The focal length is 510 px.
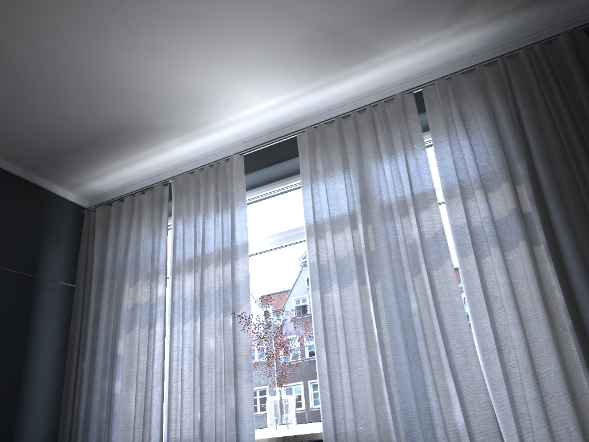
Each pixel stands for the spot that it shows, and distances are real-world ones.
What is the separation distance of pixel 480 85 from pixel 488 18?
1.31 ft

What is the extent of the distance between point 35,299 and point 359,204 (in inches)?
104

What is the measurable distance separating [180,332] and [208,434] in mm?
714

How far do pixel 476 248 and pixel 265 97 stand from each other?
5.78ft

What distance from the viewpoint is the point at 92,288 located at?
400 centimetres

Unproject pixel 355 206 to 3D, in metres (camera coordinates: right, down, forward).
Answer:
(0.38, -0.14, 3.15)

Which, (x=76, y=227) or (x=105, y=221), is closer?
(x=105, y=221)

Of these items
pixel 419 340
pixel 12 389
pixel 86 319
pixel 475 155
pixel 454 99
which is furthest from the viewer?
pixel 86 319

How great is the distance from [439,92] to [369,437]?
79.8 inches

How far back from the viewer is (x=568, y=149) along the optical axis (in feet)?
8.78

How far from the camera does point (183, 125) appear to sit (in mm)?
3748

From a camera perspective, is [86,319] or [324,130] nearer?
[324,130]

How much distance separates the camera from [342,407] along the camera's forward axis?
8.96ft

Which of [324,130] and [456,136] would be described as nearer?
[456,136]

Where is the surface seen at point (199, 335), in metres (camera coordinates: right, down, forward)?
(-0.62, 0.70, 3.34)

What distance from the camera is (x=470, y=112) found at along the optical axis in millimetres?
2975

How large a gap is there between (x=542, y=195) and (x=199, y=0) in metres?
2.09

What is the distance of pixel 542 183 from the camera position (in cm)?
265

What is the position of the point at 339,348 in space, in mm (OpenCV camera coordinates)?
(256, 676, 2890)

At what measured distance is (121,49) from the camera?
120 inches

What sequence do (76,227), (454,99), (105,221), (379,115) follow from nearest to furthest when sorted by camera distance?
(454,99)
(379,115)
(105,221)
(76,227)

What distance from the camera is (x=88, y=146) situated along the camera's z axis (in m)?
3.90

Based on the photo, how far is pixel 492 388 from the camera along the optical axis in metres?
2.45
